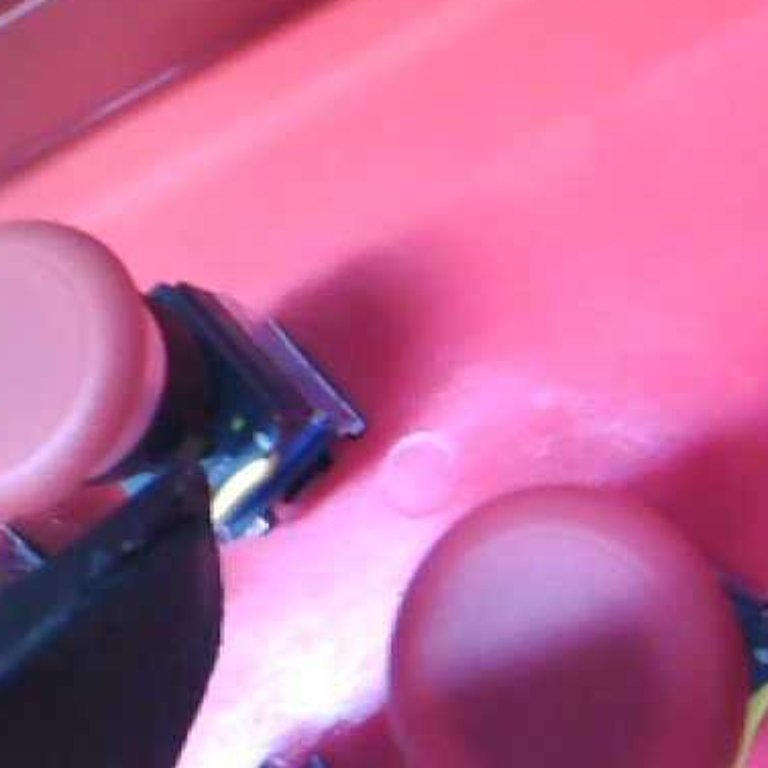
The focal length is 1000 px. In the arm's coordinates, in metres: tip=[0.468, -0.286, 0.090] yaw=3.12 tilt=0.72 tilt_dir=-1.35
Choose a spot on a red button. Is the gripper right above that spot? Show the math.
Red button: pixel (563, 626)
Where the gripper would land: (549, 531)
Error right in the image ≈ 0.003 m
Error up in the image ≈ -0.010 m
Image right, in the arm's axes = (cos(yaw), sin(yaw)) = (cos(3.12), sin(3.12)) = (-1.000, 0.022)
Image up, in the arm's axes = (-sin(yaw), cos(yaw)) = (-0.022, -1.000)
Move = error right × image right + error up × image up = 0.003 × (-1.000, 0.022) + (-0.010) × (-0.022, -1.000) = (-0.003, 0.010) m
Goal = tip + move = (0.468, -0.286) + (-0.003, 0.010) = (0.465, -0.276) m
Distance to move = √((-0.003)² + 0.010²) = 0.010 m
Lined up (within 0.02 m)? 0.010 < 0.02, so yes
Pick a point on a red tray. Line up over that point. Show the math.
Red tray: pixel (734, 137)
Where the gripper would land: (549, 531)
Error right in the image ≈ 0.025 m
Error up in the image ≈ 0.077 m
Image right, in the arm's axes = (cos(yaw), sin(yaw)) = (cos(3.12), sin(3.12)) = (-1.000, 0.022)
Image up, in the arm's axes = (-sin(yaw), cos(yaw)) = (-0.022, -1.000)
Move = error right × image right + error up × image up = 0.025 × (-1.000, 0.022) + 0.077 × (-0.022, -1.000) = (-0.027, -0.076) m
Goal = tip + move = (0.468, -0.286) + (-0.027, -0.076) = (0.441, -0.362) m
Distance to move = √((-0.027)² + (-0.076)²) = 0.081 m
Lined up before moving (within 0.02 m)? 0.081 ≥ 0.02, so no
